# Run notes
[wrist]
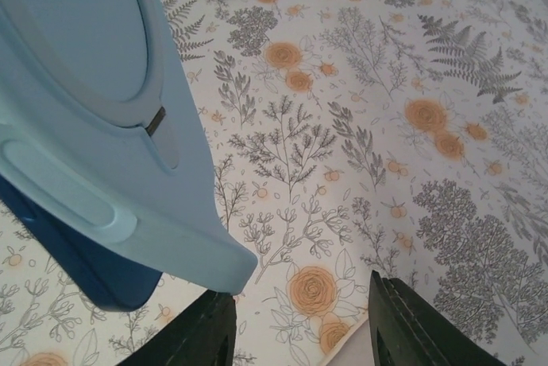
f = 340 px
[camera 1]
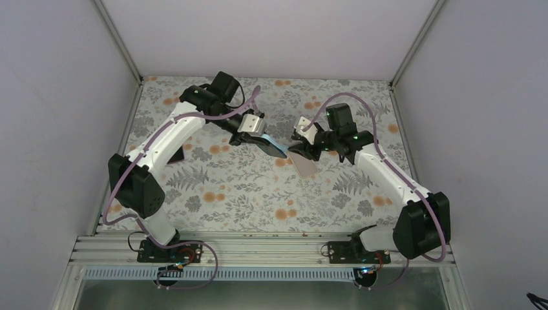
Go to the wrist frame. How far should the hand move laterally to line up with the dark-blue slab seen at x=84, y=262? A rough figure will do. left: 52 mm
